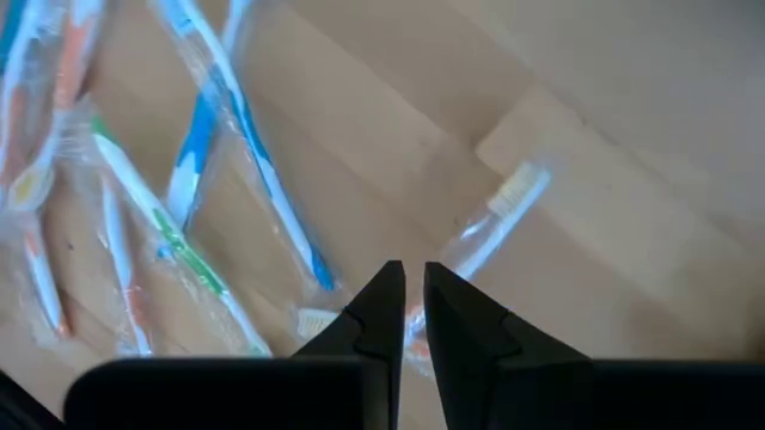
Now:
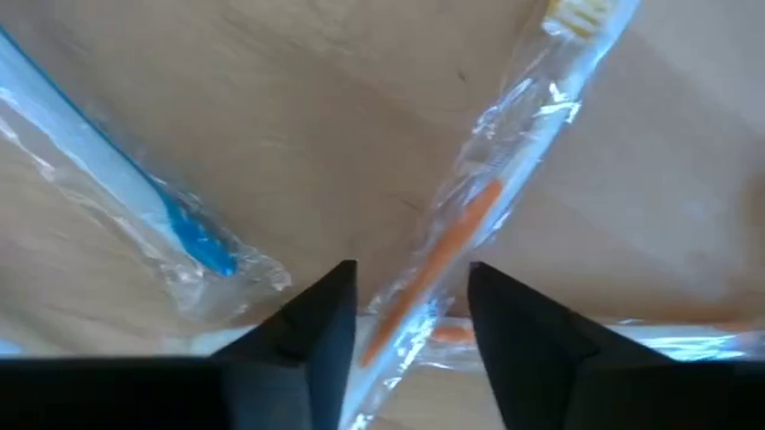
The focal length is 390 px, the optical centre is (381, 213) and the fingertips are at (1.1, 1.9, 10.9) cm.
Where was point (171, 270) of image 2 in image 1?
[305, 281]
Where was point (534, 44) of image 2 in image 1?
[483, 212]
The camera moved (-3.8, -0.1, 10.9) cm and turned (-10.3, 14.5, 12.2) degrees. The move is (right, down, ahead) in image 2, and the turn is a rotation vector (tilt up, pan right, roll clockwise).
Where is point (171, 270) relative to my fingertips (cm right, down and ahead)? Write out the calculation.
Same point in image 1: (305, 281)
Lens distortion: small, but the parallax is too slight for a reliable depth
Depth by eye: about 10.3 cm
Right of the camera = (x - centre x) * depth / focal length = (171 - 381) * 10.3 / 390 = -5.5 cm
Down from the camera = (y - centre y) * depth / focal length = (270 - 213) * 10.3 / 390 = 1.5 cm
From the fingertips = (right, down, depth) - fingertips = (-5.5, 1.5, 10.3) - (1.1, 1.9, 10.9) = (-6.6, -0.4, -0.6) cm
Between the fingers? no
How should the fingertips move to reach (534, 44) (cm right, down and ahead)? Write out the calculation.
Same point in image 1: (483, 212)
Lens distortion: small
With the camera's turn undone = (483, 212) rotated by (10.3, -14.5, -12.2) degrees = (374, 131)
Disparity in x = 374 - 534 = -160 px
Pixels from centre = 374 - 381 = -7 px
Depth = (focal length * move right - pixels from centre * move ahead) / disparity = (390 * (-3.8) - (-7) * 10.9) / (-160) = (-1482 - (-76.3)) / (-160) = -1405.7 / (-160) = 8.8 cm
Right of the camera = (x - centre x) * depth / focal length = (534 - 381) * 8.8 / 390 = 3.5 cm
Down from the camera = (y - centre y) * depth / focal length = (44 - 213) * 8.8 / 390 = -3.8 cm
From the fingertips = (right, down, depth) - fingertips = (3.5, -3.8, 8.8) - (1.1, 1.9, 10.9) = (2.4, -5.7, -2.1) cm
Between the fingers? no
